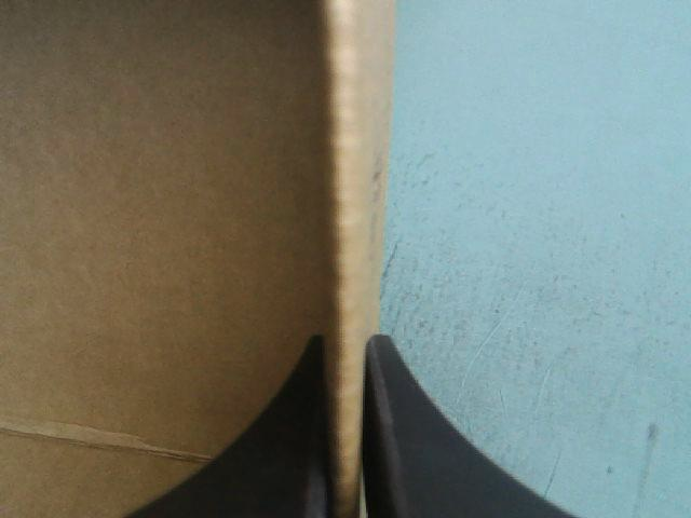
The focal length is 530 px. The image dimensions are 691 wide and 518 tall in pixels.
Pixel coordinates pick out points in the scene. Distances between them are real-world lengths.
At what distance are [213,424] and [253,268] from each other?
0.215ft

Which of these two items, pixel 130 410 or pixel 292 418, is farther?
pixel 130 410

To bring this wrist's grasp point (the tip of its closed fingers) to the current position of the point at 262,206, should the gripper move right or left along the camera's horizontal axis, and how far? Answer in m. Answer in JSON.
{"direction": "left", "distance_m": 0.028}

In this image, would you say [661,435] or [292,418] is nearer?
[292,418]

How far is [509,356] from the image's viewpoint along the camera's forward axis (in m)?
0.352

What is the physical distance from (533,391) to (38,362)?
0.282 m

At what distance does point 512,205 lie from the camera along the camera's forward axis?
384 mm

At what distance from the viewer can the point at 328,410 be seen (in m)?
0.087

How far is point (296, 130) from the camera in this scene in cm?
17.0

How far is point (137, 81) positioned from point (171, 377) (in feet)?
0.347

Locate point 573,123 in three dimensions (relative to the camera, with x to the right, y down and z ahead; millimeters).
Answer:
(174, -84, 406)

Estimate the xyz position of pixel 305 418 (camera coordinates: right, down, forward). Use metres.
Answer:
(-0.006, 0.029, 0.084)

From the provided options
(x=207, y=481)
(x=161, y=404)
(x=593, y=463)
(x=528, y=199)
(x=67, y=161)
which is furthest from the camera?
(x=528, y=199)

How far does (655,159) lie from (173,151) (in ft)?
1.194

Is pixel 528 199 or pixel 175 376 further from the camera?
pixel 528 199

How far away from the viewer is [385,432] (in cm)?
8.1

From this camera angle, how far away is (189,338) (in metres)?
0.194

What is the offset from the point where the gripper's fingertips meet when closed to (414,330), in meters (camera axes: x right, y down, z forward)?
(0.045, 0.032, 0.233)

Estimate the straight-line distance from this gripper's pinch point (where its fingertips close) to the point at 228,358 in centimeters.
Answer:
8.5

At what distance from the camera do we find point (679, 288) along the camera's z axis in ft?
1.209

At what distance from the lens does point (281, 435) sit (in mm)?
79

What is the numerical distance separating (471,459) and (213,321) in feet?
0.437

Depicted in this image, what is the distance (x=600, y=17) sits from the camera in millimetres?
437

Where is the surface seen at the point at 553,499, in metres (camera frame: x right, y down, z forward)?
(0.127, 0.161, 0.327)

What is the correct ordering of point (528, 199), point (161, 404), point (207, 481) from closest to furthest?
point (207, 481)
point (161, 404)
point (528, 199)

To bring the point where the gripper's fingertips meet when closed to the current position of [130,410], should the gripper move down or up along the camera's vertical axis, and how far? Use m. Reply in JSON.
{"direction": "down", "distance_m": 0.035}

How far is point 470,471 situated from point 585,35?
445 mm
